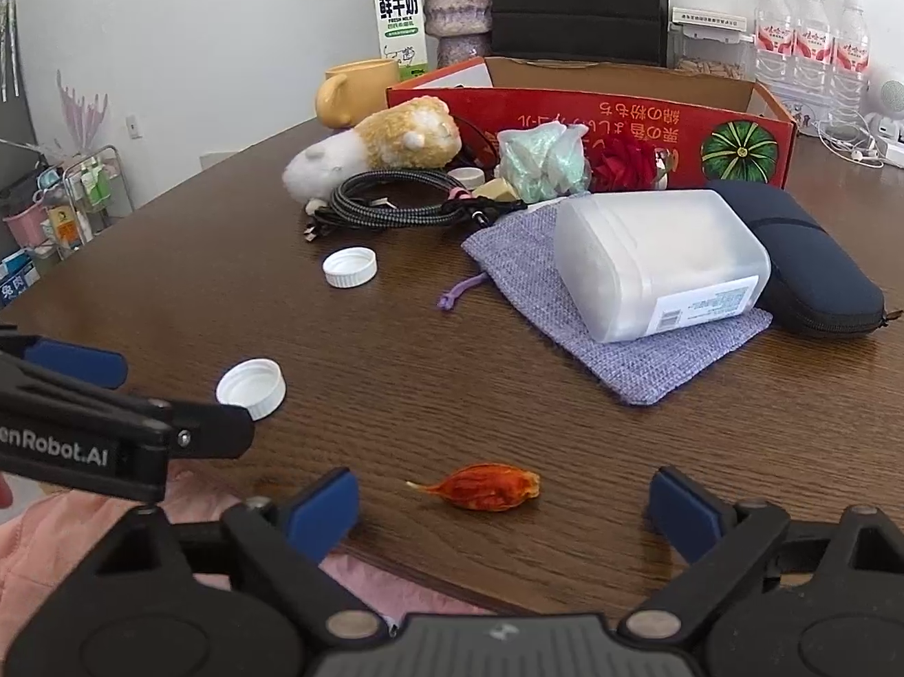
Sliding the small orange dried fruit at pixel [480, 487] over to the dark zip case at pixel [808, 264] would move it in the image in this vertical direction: up.
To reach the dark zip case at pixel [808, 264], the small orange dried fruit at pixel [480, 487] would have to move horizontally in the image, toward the right.
